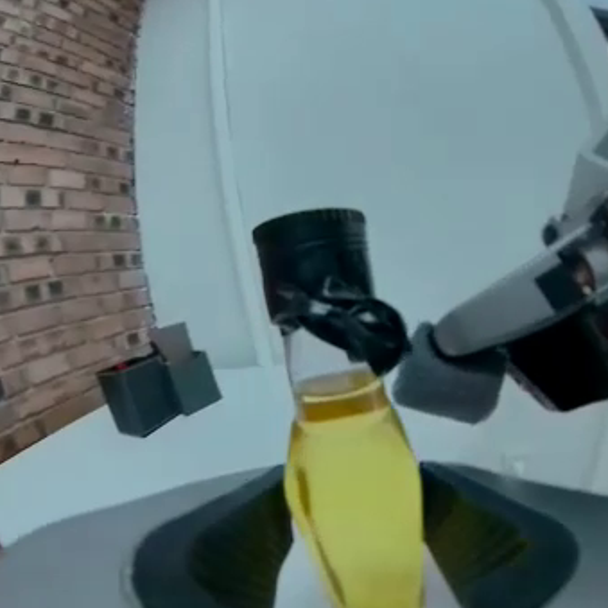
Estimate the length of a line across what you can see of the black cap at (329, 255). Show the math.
Actual size ~ 3.3 cm
Edges: (262, 270), (366, 247)
Size in pixels = sqrt((366 - 262)**2 + (270 - 247)**2) = 107 px
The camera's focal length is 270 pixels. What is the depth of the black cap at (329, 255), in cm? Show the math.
Depth = focal length * actual size / size in pixels = 270 * 3.3 / 107 = 8.3 cm
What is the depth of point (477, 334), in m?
0.13
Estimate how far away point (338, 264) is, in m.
0.08
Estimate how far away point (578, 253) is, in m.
0.10
